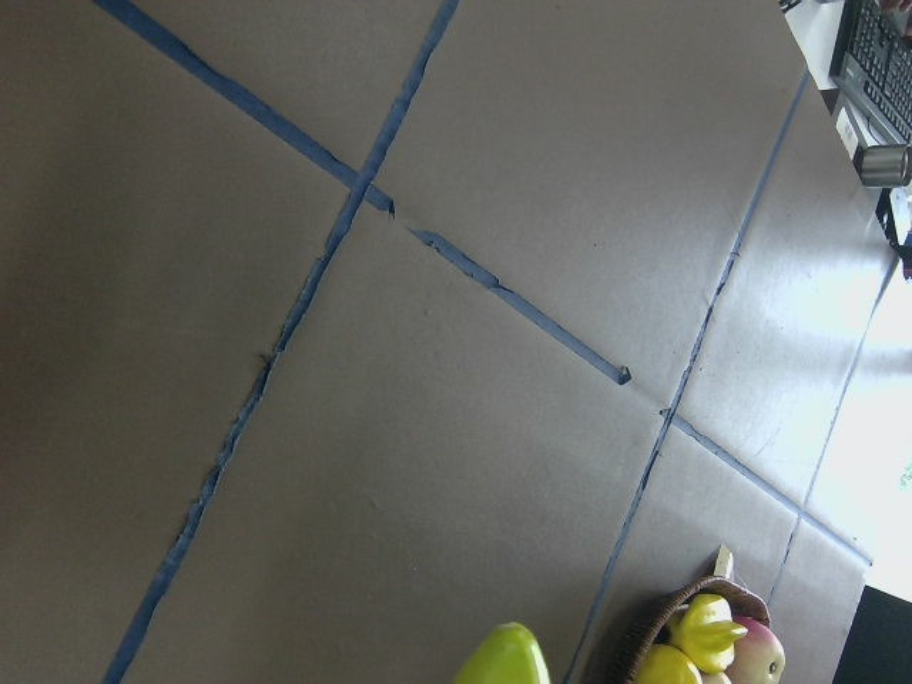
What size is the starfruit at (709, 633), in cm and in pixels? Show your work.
Real size ≈ 6.4 cm
Edges: (687, 610), (732, 656)
Apparent size = sqrt((732 - 687)^2 + (656 - 610)^2) = 64 px
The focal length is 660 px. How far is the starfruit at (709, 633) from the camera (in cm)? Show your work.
Depth = focal length * real size / apparent size = 660 * 6.4 / 64 = 66.0 cm
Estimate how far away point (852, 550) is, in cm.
106.5
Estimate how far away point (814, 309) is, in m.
0.803
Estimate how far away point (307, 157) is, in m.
0.348
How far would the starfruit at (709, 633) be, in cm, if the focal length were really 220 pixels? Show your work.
Depth = focal length * real size / apparent size = 220 * 6.4 / 64 = 22.0 cm
